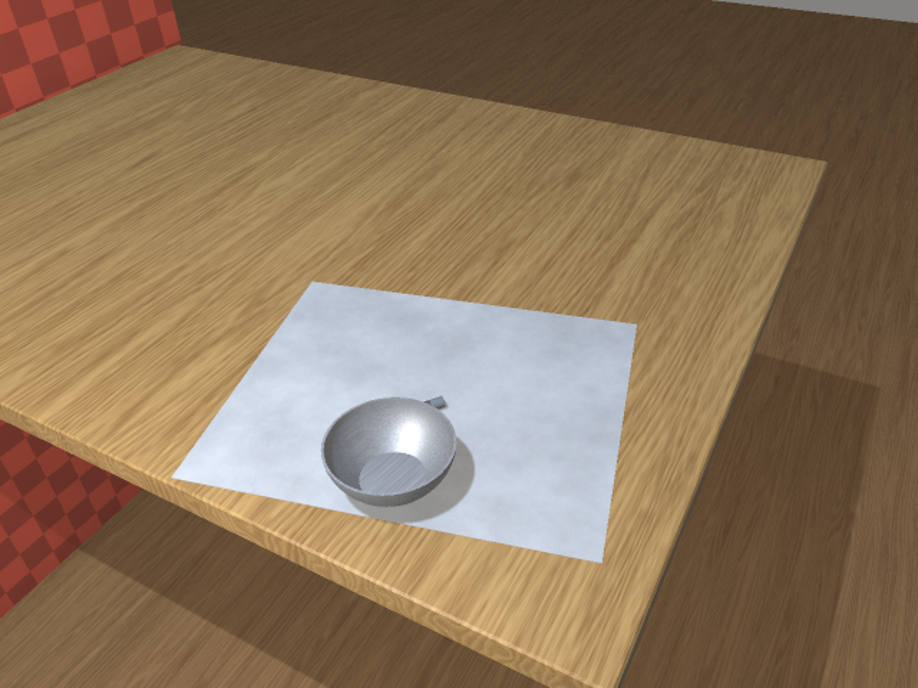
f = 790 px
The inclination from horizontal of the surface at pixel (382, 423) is 58°.
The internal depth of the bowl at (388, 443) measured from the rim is 0.04 m.
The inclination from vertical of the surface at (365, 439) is 39°.
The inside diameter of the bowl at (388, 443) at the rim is 0.10 m.
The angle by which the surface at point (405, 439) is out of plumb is 43°.
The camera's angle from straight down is 51°.
